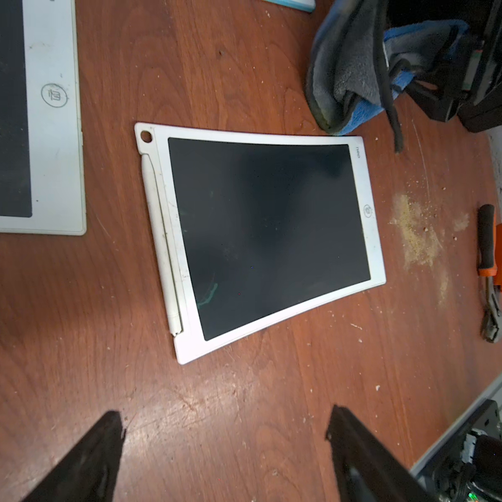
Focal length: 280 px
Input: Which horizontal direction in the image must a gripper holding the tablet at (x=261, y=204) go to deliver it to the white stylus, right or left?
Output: left
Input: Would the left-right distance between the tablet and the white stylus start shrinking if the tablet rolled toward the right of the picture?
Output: no
